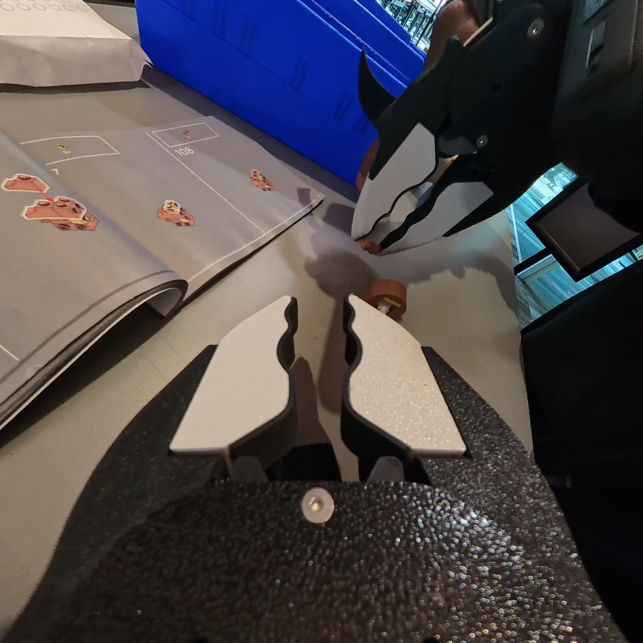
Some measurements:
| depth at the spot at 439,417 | 6.9 cm |
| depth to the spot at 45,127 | 16.8 cm |
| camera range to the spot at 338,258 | 24.4 cm |
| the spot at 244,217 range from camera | 20.9 cm |
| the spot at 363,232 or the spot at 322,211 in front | the spot at 363,232 |
